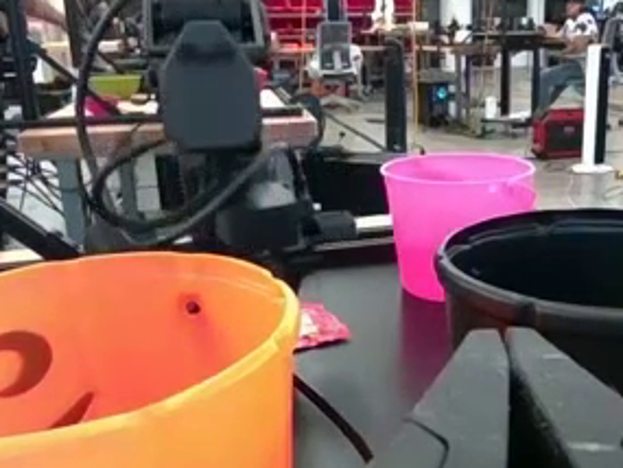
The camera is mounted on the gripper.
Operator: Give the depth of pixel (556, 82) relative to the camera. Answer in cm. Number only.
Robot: 518.6
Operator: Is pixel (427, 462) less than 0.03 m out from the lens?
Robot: No
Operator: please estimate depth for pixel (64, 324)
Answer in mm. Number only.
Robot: 377
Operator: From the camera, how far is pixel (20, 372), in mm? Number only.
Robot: 371
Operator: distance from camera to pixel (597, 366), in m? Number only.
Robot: 0.268
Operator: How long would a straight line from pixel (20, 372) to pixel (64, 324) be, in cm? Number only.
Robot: 3.0
